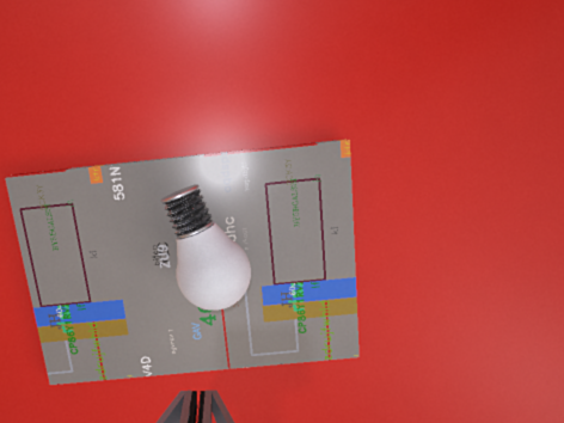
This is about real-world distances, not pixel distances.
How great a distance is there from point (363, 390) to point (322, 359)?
4.8 cm

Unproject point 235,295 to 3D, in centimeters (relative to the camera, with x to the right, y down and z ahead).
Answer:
(-2.9, 5.1, 27.1)

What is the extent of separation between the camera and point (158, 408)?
0.34 meters

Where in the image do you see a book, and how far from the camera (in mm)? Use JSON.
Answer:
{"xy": [128, 263], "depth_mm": 301}

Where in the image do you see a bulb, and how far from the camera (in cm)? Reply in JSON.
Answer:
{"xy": [206, 253], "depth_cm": 26.4}

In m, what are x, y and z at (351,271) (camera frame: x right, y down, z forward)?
(0.046, 0.042, 0.319)

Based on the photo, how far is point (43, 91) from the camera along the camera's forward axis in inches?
11.17

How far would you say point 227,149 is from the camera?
0.998 feet

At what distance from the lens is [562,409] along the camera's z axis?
0.37 meters

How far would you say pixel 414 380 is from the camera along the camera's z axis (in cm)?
35.2

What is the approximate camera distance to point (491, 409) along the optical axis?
1.192ft

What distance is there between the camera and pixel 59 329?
30.5cm

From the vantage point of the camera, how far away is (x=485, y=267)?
34.0 centimetres
